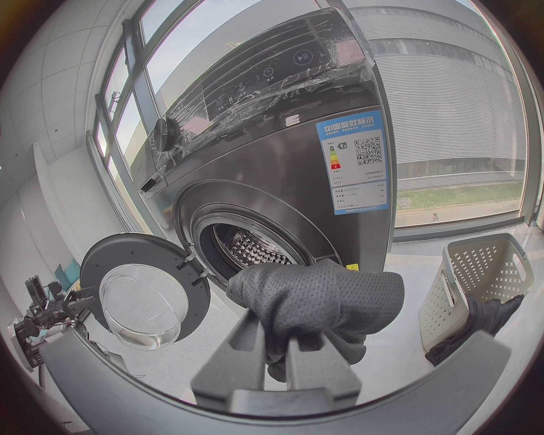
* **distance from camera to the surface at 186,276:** 40.2 centimeters
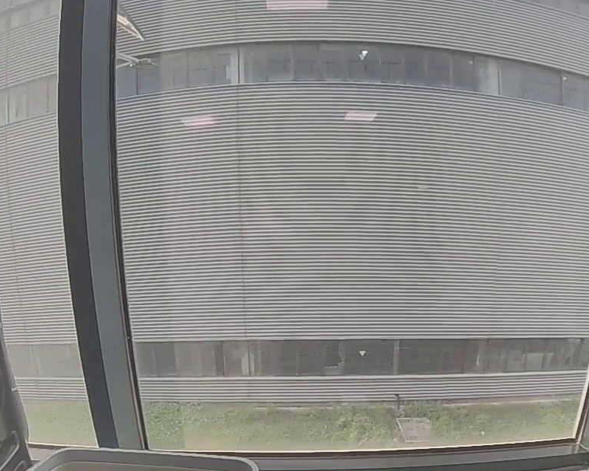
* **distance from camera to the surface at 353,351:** 103.9 centimeters
